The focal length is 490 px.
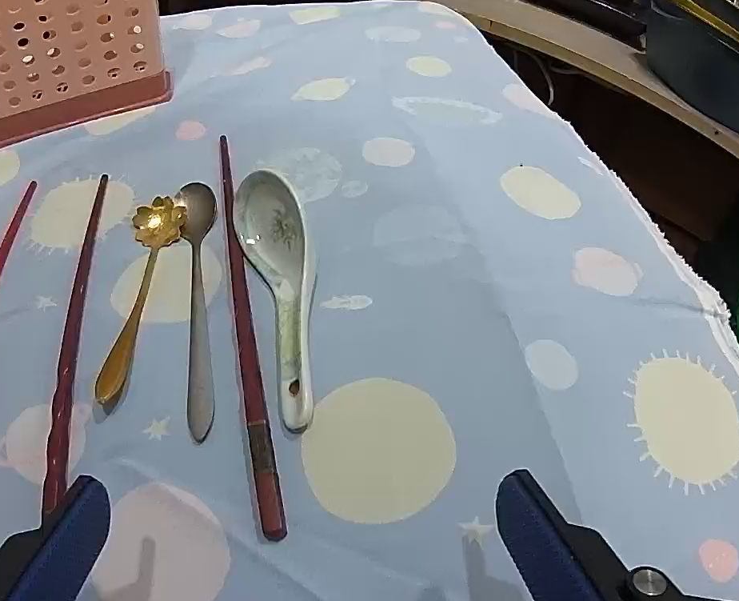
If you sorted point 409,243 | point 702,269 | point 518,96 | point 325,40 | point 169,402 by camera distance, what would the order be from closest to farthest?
point 169,402, point 409,243, point 518,96, point 325,40, point 702,269

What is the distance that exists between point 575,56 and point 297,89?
342 mm

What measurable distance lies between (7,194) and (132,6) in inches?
5.84

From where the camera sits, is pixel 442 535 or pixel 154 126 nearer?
pixel 442 535

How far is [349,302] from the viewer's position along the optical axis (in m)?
0.205

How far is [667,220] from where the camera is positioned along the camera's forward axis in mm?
642

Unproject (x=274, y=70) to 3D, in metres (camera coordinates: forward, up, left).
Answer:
(0.346, 0.177, 0.067)

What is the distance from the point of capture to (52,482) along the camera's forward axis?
13.9 centimetres

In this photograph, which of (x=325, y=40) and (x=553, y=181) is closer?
(x=553, y=181)

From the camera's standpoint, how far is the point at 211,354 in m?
0.184

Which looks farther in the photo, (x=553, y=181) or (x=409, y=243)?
(x=553, y=181)

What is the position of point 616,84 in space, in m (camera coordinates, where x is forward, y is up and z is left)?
(0.467, 0.242, -0.279)

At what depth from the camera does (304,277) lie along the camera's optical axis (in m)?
0.199

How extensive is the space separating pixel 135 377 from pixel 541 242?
7.74 inches

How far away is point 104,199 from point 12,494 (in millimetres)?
169

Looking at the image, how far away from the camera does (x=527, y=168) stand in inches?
11.11

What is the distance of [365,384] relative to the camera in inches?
7.05

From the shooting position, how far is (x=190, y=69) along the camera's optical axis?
0.351m

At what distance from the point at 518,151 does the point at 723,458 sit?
8.28 inches

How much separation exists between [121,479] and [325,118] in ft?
0.794

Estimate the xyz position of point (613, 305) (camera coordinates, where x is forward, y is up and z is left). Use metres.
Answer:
(0.215, 0.000, -0.116)

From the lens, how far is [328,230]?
234 millimetres

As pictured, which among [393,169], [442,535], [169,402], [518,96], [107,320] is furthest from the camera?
[518,96]
